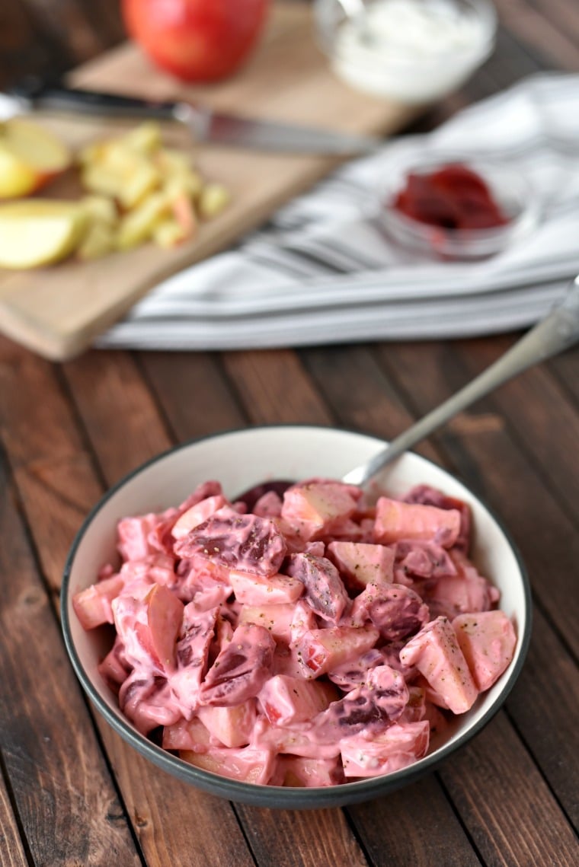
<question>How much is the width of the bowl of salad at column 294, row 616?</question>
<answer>6.1 inches.</answer>
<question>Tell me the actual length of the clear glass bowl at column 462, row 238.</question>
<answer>3.0 inches.</answer>
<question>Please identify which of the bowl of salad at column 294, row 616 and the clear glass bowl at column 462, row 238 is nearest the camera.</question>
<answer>The bowl of salad.</answer>
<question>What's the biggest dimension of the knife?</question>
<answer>7.6 inches.</answer>
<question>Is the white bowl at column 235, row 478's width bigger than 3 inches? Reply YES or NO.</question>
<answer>YES.</answer>
